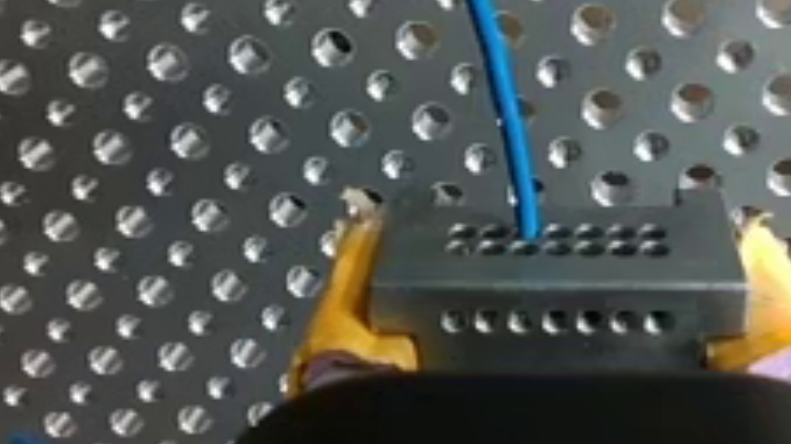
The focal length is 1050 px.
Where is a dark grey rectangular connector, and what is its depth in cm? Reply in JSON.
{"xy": [610, 295], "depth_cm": 11.3}
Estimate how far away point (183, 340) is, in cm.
27.6
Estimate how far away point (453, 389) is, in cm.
8.4
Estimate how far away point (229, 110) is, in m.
0.25
